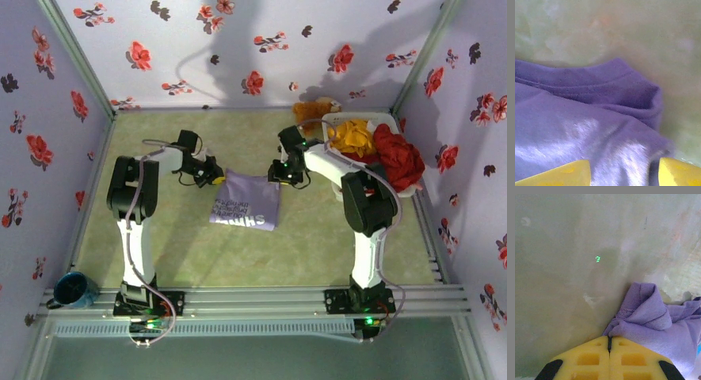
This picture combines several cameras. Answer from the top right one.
The sideways correction needed to align the end effector with the lavender t-shirt near 560,121 is 3.8 cm left.
Moving straight along its axis, the tool tip reaches the level of the lavender t-shirt near 560,121 after 2.9 cm.
To line the gripper up with the lavender t-shirt near 560,121 in its own frame, it must move 0.7 cm up.
